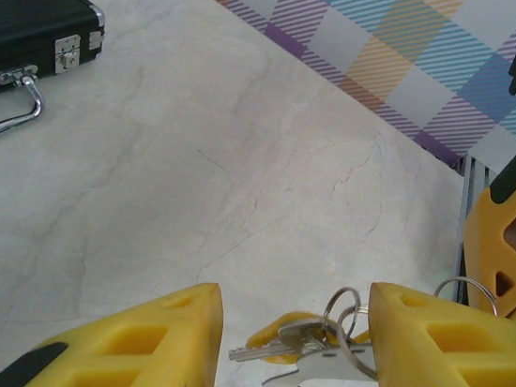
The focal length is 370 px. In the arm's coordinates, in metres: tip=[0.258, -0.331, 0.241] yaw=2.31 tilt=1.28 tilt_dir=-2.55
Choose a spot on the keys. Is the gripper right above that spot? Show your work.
Keys: pixel (279, 344)
Going straight down, the gripper lands: below the image
Gap right in the image ≈ 0.011 m
Gap up in the image ≈ 0.003 m
Image right, in the arm's axes = (cos(yaw), sin(yaw)) = (cos(2.31), sin(2.31)) = (-0.674, 0.739)
Image up, in the arm's axes = (-sin(yaw), cos(yaw)) = (-0.739, -0.674)
Move = gap right · image right + gap up · image up = 0.011 · (-0.674, 0.739) + 0.003 · (-0.739, -0.674) = (-0.010, 0.006) m
Goal = tip + move = (0.258, -0.331) + (-0.010, 0.006) = (0.248, -0.325) m
Length of the move = √((-0.010)² + 0.006²) = 0.012 m
Lined up (within 0.02 m)? 0.012 < 0.02, so yes
